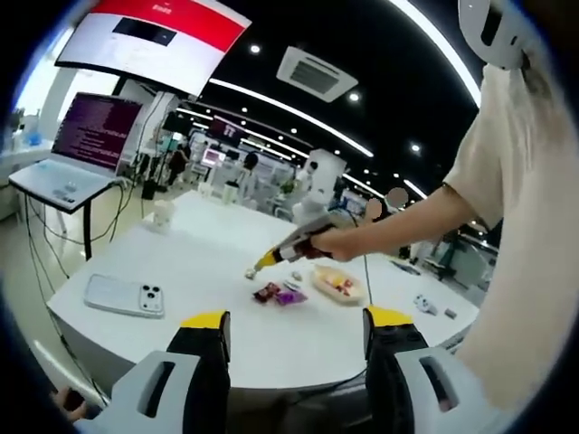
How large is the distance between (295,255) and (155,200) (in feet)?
10.986

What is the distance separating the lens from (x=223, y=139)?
2665mm

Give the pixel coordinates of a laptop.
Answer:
(90, 136)

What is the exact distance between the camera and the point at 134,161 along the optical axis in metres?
2.379

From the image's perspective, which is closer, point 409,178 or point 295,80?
point 295,80

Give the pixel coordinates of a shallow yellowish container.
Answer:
[348,291]

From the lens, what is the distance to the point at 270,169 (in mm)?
5416

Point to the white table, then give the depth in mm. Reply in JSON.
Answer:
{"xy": [181, 259], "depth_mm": 407}

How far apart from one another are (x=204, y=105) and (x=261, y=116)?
2006mm

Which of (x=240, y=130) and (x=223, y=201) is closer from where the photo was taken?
(x=223, y=201)

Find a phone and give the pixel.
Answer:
(125, 296)

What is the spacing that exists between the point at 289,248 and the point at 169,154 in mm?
4353

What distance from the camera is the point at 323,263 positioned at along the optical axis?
81.5cm

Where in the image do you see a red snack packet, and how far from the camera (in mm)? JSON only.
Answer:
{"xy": [267, 291], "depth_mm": 421}

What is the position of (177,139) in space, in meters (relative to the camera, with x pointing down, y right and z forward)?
(-1.683, -2.384, 3.191)

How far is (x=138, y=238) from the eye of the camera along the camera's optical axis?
1.245 feet

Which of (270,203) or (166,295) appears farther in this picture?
(270,203)

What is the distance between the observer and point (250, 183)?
7.499ft

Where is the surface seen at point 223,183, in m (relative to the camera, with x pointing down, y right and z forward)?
(-0.448, -0.825, 2.128)

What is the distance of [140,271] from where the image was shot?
286 millimetres

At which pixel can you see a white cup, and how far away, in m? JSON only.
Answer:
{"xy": [163, 215], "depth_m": 0.451}

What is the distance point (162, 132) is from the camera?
3.124m
